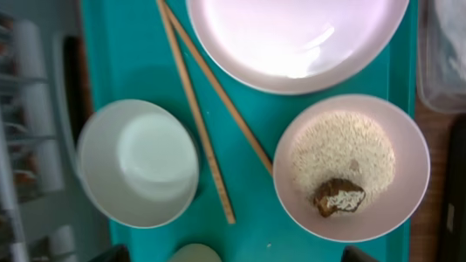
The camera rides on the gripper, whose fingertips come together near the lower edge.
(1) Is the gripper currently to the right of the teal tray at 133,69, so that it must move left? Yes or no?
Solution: Yes
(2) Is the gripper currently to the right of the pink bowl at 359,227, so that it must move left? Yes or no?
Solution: No
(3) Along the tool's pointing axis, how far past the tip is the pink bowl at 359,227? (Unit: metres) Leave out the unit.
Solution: 0.127
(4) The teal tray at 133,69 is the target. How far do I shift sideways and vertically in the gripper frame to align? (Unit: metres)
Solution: 0.107 left and 0.031 up
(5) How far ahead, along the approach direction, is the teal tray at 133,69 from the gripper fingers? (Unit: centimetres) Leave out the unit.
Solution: 23.2
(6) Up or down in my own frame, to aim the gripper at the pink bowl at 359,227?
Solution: down
